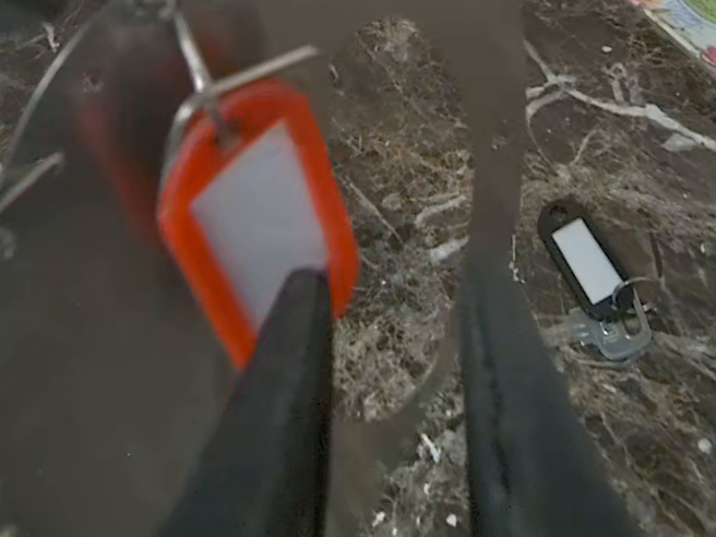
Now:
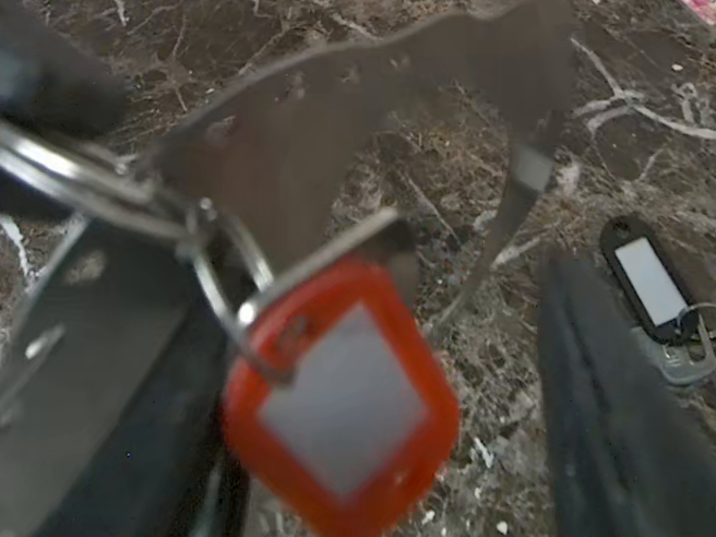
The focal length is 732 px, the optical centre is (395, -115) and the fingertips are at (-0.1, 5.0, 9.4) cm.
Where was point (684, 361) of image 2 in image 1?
[621, 336]
